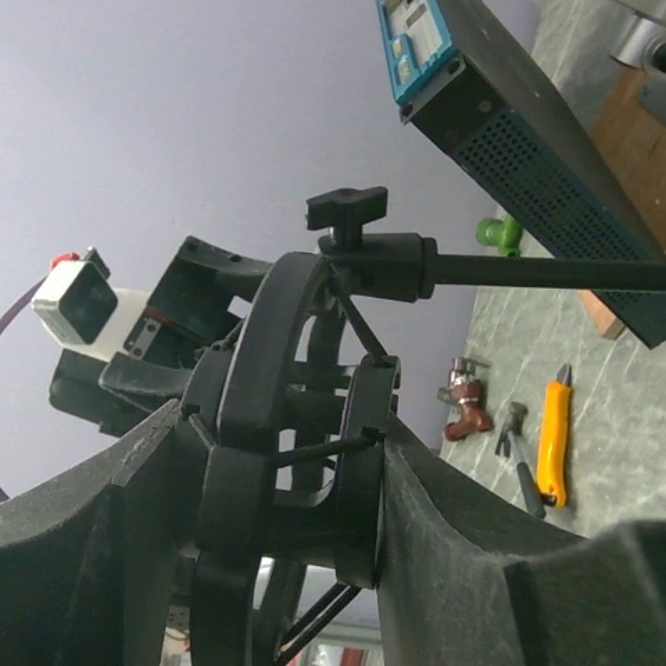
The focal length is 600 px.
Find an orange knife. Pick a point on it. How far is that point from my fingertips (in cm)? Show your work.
Where the fingertips would meet: at (280, 406), depth: about 14.9 cm
Orange knife: at (555, 408), depth: about 59.9 cm
Forward = object depth - fingertip depth = 59.9 - 14.9 = 45.0 cm
Right of the fingertips: about 25.7 cm
Down from the fingertips: about 6.0 cm
Straight-line distance = sqrt(forward^2 + right^2 + down^2) = sqrt(45.0^2 + 25.7^2 + 6.0^2) = 52.2 cm
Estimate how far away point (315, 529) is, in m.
0.111
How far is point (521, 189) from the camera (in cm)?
36.7
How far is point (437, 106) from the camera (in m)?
0.332
